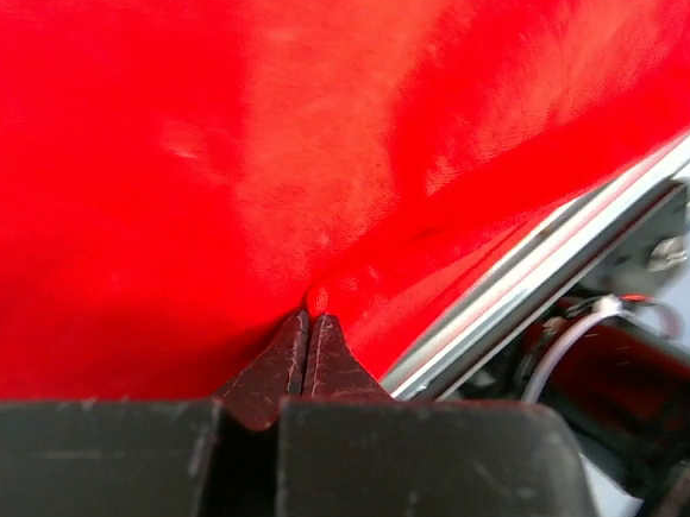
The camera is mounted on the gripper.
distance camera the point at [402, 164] 14.6 centimeters
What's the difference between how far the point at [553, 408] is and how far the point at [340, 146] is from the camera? 7.0 centimeters
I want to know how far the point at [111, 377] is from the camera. 12.7 centimeters
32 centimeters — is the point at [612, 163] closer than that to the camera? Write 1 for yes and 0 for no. 1
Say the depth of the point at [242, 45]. 11.3 centimeters
